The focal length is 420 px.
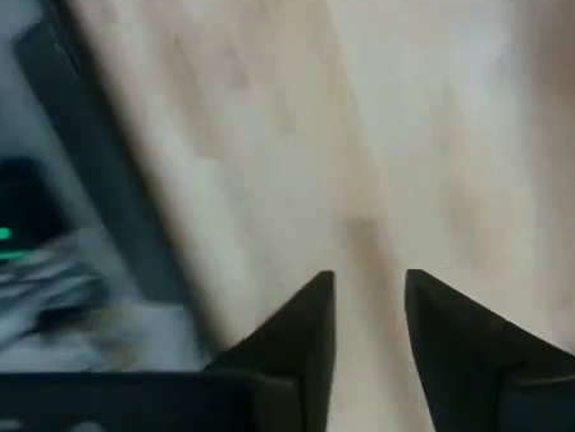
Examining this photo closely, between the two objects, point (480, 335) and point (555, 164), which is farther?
point (555, 164)

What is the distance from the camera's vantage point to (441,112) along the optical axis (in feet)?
0.688

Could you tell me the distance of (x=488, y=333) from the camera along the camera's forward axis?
66 mm

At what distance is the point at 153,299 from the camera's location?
450mm

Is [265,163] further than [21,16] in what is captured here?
No

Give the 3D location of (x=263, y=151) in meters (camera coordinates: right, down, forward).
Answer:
(-0.016, -0.045, 0.295)

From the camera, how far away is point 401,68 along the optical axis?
8.37 inches

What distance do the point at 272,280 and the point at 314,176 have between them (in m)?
0.113

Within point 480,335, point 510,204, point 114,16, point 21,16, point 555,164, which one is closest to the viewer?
point 480,335

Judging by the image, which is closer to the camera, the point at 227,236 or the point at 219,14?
the point at 219,14

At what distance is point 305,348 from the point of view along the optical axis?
0.065 m

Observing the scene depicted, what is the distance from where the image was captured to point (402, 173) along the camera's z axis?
0.780ft

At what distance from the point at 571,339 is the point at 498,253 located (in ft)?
0.212

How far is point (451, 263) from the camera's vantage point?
24.4cm

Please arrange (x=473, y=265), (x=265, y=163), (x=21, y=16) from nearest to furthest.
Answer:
(x=473, y=265) < (x=265, y=163) < (x=21, y=16)

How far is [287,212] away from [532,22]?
7.51 inches

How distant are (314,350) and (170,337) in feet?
1.426

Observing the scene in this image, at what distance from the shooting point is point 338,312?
0.321 meters

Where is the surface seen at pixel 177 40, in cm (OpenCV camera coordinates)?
(-7.6, -12.2, 29.6)

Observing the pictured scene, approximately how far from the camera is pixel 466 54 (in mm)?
191

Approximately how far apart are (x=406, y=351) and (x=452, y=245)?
10.2 centimetres

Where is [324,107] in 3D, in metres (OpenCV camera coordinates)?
(0.023, -0.066, 0.249)

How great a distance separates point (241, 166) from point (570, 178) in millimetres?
213
